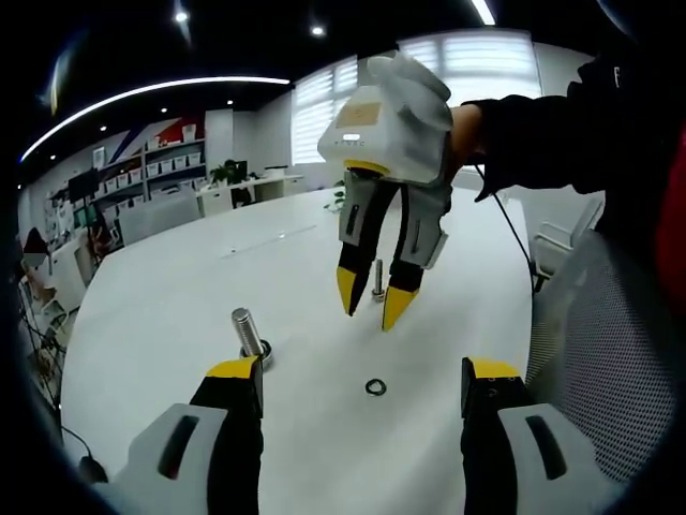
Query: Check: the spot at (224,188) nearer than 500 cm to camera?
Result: yes
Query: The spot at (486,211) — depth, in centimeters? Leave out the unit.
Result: 91.8
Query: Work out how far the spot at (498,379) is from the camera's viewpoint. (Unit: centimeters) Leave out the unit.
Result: 7.8
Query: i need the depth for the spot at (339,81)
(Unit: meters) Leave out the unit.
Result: 2.873
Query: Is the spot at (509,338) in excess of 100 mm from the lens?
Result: yes
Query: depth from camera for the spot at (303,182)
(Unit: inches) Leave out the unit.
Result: 143.2
